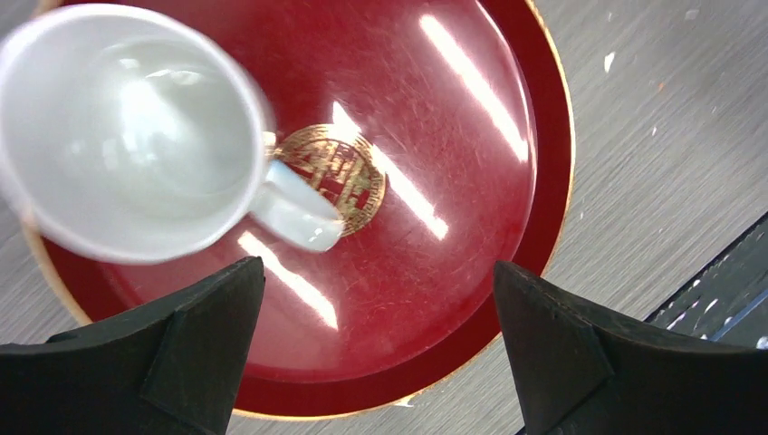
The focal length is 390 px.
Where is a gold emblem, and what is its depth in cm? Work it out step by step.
Position in the image: (349, 177)
Edge pixels: (305, 127), (375, 212)
Size in the image = √((375 − 305)² + (212 − 127)²) = 110 px
Real size ≈ 6.6 cm
Distance = focal length × real size / size in the image = 390 × 6.6 / 110 = 23.4 cm
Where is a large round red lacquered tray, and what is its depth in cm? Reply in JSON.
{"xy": [507, 136], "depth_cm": 25.4}
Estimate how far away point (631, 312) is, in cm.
31.4
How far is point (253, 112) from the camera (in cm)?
13.6
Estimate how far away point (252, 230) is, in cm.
23.8
